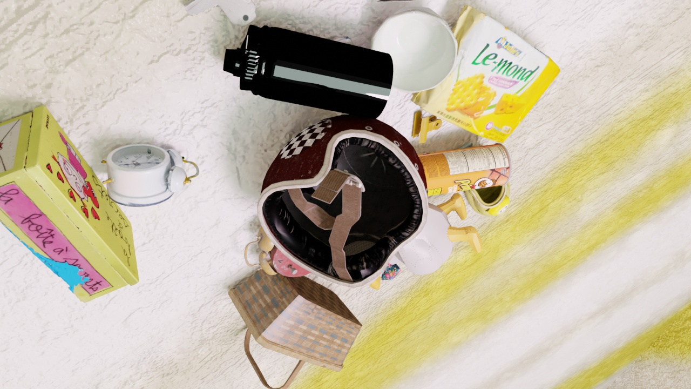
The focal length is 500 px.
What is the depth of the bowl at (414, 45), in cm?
67.9
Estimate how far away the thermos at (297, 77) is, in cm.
61.8
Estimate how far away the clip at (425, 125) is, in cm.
82.4
